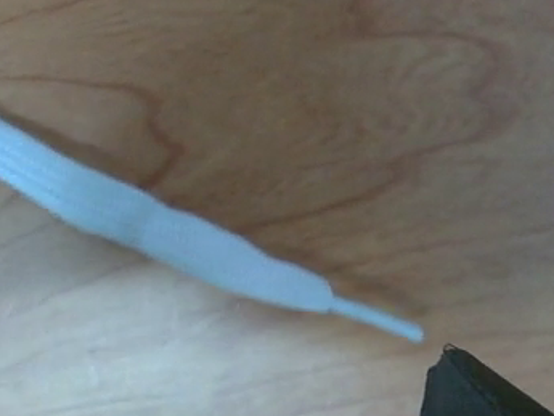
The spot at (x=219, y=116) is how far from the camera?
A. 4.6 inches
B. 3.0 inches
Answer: A
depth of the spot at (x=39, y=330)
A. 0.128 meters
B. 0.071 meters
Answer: A
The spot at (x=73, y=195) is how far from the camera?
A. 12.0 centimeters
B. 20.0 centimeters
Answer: A
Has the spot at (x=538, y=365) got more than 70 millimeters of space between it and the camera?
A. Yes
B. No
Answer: A
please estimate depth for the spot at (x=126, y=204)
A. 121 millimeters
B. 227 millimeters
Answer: A
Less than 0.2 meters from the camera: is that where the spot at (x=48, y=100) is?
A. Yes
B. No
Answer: A
